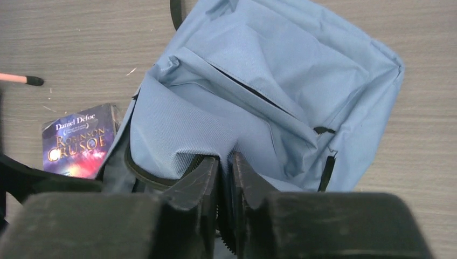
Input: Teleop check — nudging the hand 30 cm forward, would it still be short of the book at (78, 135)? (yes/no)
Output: no
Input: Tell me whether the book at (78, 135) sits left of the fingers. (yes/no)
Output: yes
